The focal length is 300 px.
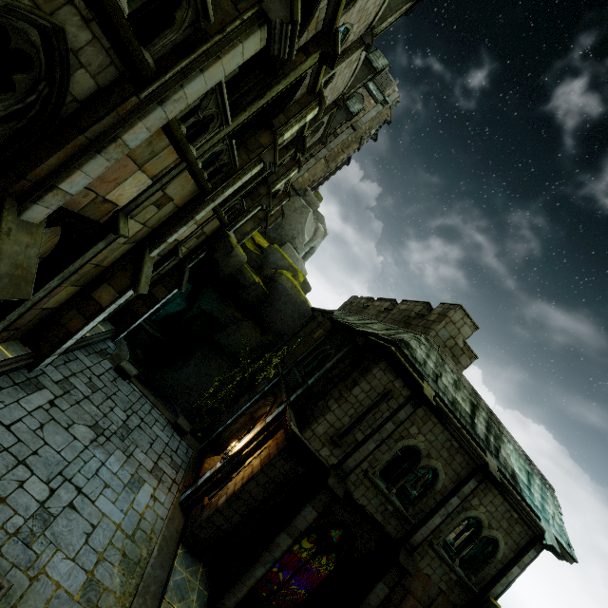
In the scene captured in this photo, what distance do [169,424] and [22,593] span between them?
29.1ft

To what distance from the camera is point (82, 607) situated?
22.7ft

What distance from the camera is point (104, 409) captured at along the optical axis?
12102mm

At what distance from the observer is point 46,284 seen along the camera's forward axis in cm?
782

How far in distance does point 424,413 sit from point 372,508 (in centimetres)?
374

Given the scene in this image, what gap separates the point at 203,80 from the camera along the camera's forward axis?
543 cm

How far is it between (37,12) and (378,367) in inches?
412

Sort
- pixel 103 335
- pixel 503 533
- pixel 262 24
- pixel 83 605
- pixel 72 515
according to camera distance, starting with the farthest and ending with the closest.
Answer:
pixel 103 335
pixel 503 533
pixel 72 515
pixel 83 605
pixel 262 24

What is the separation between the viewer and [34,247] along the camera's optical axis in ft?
18.0

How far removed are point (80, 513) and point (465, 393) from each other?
43.6 feet

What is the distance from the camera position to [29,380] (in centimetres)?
1019

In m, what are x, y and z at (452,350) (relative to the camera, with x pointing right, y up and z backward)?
(6.05, -1.87, -12.37)

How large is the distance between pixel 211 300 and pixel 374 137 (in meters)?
30.7

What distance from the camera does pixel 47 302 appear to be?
31.2 ft

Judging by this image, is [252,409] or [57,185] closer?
[57,185]

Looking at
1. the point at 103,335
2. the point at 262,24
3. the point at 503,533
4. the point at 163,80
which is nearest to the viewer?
the point at 163,80

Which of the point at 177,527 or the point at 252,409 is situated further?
the point at 252,409

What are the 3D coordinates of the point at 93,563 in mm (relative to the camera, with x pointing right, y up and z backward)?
(-5378, -6641, -7770)

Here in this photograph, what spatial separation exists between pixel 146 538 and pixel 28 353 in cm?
714

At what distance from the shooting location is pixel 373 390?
34.4 feet

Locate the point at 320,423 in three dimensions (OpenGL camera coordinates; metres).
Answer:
(0.56, -4.02, -10.26)

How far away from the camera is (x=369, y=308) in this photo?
20312mm

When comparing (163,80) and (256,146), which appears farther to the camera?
(256,146)
